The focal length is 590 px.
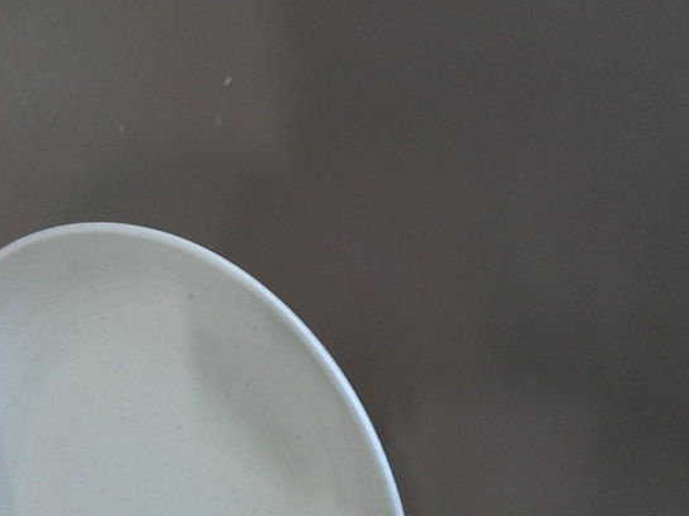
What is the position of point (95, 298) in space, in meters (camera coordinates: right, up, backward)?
(-0.089, -0.015, -0.211)

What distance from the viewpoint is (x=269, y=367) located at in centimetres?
19.0

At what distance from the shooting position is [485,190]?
206mm

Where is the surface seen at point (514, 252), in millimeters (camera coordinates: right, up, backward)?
(59, 2, -203)

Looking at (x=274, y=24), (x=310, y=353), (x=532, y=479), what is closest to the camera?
(x=310, y=353)

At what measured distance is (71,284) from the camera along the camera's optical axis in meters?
0.209

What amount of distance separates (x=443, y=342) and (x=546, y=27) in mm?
114

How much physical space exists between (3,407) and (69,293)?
6.2 cm

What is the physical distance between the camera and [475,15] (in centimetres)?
20.4

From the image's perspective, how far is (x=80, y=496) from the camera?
0.733ft

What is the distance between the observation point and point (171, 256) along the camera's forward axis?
0.193m

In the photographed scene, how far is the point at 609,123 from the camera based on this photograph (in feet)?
0.621

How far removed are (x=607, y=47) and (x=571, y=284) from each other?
0.254 feet

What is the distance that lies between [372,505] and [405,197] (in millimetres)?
107

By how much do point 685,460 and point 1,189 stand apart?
0.329 meters

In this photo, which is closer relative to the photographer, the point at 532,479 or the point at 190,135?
the point at 532,479

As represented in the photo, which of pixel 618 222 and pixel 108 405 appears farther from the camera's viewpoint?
pixel 108 405

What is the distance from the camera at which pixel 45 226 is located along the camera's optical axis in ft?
0.983

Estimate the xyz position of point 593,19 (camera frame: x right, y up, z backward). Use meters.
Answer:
(0.080, 0.077, -0.189)

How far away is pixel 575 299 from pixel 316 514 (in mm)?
110

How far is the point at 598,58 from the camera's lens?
0.189 m

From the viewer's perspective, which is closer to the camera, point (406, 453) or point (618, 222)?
point (618, 222)

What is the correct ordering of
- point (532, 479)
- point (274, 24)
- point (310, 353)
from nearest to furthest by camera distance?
point (310, 353) < point (532, 479) < point (274, 24)
